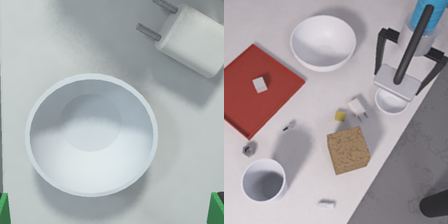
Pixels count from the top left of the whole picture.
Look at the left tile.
The charger @ (193, 39) is the target. How far do I shift sideways and vertically to align? A rough figure will do. Answer in a sentence. Aiming the tool tip at the charger @ (193, 39) without moving forward requires 0.05 m right and 0.06 m up.
What's the along-axis gap between the gripper tips and the bowl @ (91, 135)? A rough figure will do. Answer in a sentence. In the gripper's forward direction, the gap from the tips to the bowl @ (91, 135) measures 0.10 m.
Report the distance the charger @ (193, 39) lies ahead of the fingertips along the gripper's heading. A rough figure will do. Answer in a sentence. Looking down the gripper's axis, the fingertips are behind the charger @ (193, 39) by 0.08 m.
